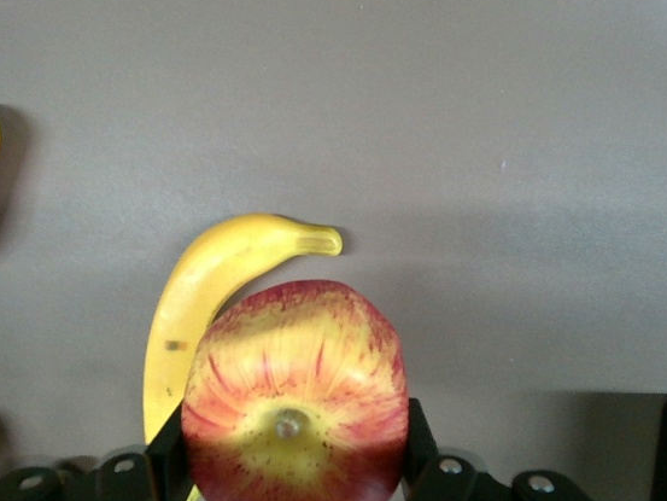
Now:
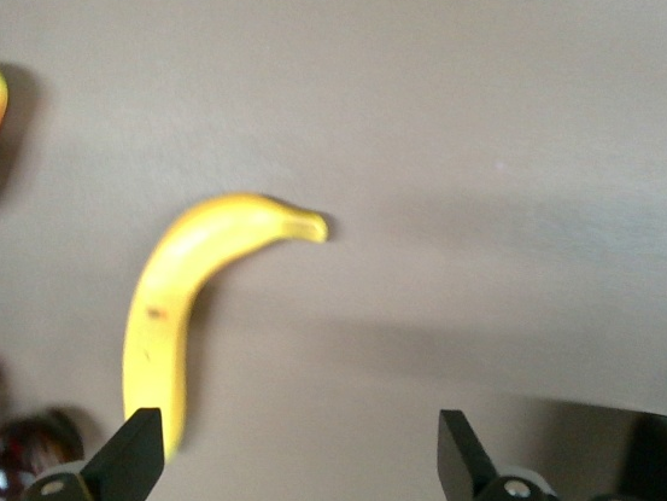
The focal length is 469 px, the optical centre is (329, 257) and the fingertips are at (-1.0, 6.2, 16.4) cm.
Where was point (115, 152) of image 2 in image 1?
[114, 185]
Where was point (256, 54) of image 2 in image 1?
[253, 76]
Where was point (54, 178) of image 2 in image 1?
[53, 216]
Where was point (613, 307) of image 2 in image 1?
[628, 295]
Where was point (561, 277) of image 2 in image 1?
[575, 270]
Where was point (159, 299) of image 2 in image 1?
[177, 330]
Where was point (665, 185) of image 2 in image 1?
out of view
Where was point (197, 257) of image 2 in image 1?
[212, 283]
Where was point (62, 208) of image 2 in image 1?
[62, 247]
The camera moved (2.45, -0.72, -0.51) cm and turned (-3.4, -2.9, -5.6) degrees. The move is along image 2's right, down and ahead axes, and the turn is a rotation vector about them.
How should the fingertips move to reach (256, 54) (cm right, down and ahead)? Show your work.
In image 1: (253, 76)
Lens distortion: small
Corrected for the turn = (253, 76) rotated by (3.4, 2.9, 5.6) degrees = (295, 39)
Shift in x = 295 − 256 = 39 px
Pixels from centre = 295 − 329 = -34 px
Depth = (focal length × move right − pixels from centre × move ahead) / shift = (469 × 2.45 − (-34) × (-0.51)) / 39 = (1149.05 − 17.34) / 39 = 1131.71 / 39 = 29.0 cm
Right of the camera = (x − centre x) × depth / focal length = (256 − 329) × 29.0 / 469 = -4.5 cm
Down from the camera = (y − centre y) × depth / focal length = (54 − 257) × 29.0 / 469 = -12.6 cm
From the fingertips = (right, down, depth) − fingertips = (-4.5, -12.6, 29.0) − (-1.0, 6.2, 16.4) = (-3.5, -18.8, 12.6) cm
If I closed now, would that point be between the fingertips? no
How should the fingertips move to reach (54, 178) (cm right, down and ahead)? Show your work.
In image 1: (53, 216)
Lens distortion: small
Corrected for the turn = (53, 216) rotated by (3.4, 2.9, 5.6) degrees = (88, 164)
Shift in x = 88 − 54 = 34 px
Pixels from centre = 88 − 329 = -241 px
Depth = (focal length × move right − pixels from centre × move ahead) / shift = (469 × 2.45 − (-241) × (-0.51)) / 34 = (1149.05 − 122.91) / 34 = 1026.14 / 34 = 30.2 cm
Right of the camera ≈ -17.8 cm
Down from the camera ≈ -5.2 cm
From the fingertips = (right, down, depth) − fingertips = (-17.8, -5.2, 30.2) − (-1.0, 6.2, 16.4) = (-16.8, -11.4, 13.8) cm
If I closed now, would that point be between the fingertips? no
